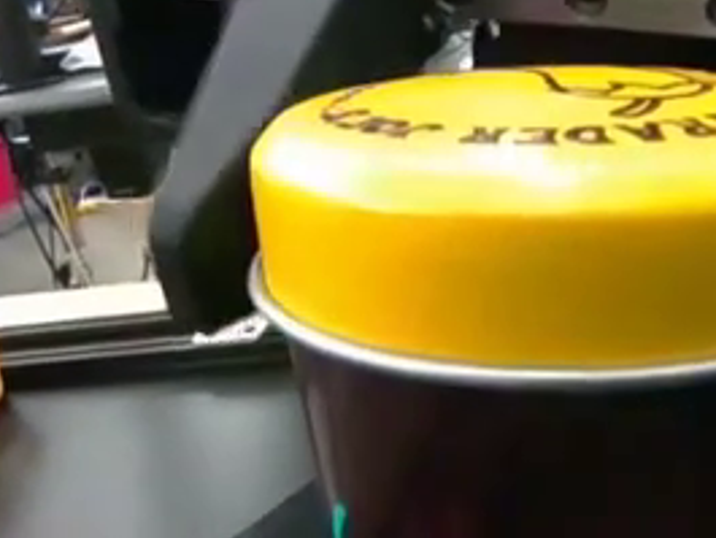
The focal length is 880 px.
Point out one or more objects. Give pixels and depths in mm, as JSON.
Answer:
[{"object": "jar", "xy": [563, 409], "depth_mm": 54}]

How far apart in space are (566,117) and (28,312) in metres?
0.778

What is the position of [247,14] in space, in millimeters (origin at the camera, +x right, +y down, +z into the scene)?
(-11, -27, 98)

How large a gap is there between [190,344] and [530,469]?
0.585 m

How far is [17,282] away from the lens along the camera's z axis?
11.703 feet

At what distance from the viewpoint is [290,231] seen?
62 mm

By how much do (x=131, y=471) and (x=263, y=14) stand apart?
18.15 inches

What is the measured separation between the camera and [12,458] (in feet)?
1.864

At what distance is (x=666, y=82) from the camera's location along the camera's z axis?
7.2 centimetres

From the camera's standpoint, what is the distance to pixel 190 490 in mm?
485

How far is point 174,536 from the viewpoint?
449 mm

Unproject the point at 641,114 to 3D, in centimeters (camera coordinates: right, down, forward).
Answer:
(2.0, -1.1, 6.2)

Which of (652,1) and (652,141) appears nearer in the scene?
(652,141)

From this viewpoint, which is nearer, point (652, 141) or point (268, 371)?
point (652, 141)

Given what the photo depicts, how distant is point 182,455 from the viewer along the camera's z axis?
0.521 metres

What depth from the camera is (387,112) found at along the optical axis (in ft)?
0.219

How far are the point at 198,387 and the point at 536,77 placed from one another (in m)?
0.542
